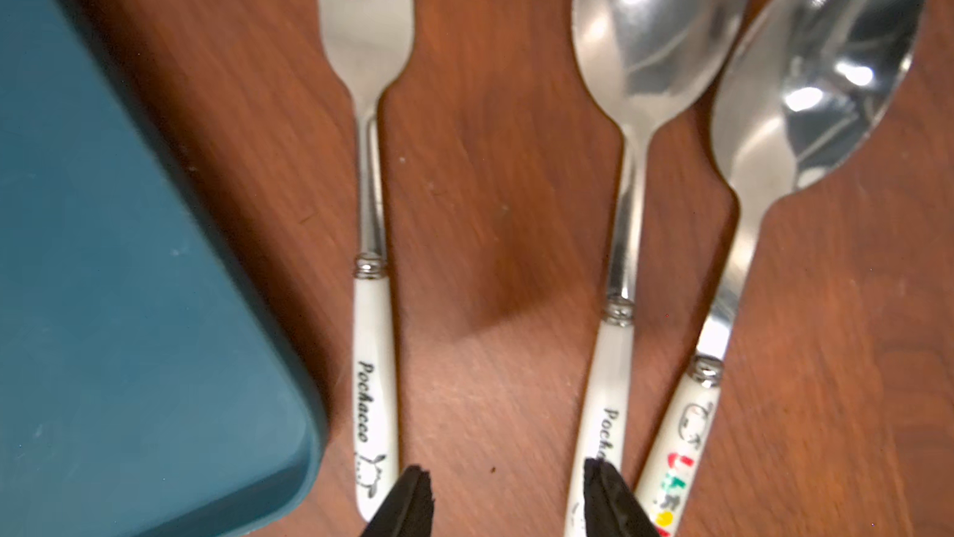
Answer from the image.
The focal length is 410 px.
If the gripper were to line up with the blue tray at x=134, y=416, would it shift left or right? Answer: left
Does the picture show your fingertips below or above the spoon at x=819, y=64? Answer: below
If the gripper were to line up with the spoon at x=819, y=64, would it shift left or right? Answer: right
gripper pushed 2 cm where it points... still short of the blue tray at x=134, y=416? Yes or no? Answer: yes
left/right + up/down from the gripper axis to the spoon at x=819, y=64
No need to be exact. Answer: right by 6 cm / up by 8 cm
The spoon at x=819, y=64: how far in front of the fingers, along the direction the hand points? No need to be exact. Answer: 3 cm
